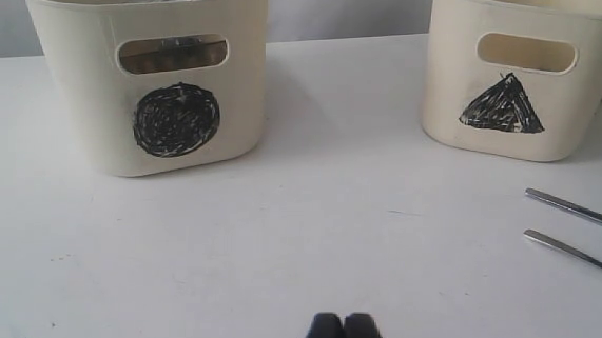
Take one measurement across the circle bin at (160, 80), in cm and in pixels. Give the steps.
Actual span ≈ 15.0 cm
Edge pixels: (55, 79), (264, 79)
Apparent span = 264 - 55 = 209 px
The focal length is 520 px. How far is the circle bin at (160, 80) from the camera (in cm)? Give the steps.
Depth = focal length × actual span / apparent span = 520 × 15.0 / 209 = 37.3 cm
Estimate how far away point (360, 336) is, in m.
0.104
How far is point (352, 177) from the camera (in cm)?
45.4
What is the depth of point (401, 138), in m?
0.518
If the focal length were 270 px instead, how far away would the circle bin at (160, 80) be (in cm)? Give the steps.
Depth = focal length × actual span / apparent span = 270 × 15.0 / 209 = 19.4 cm
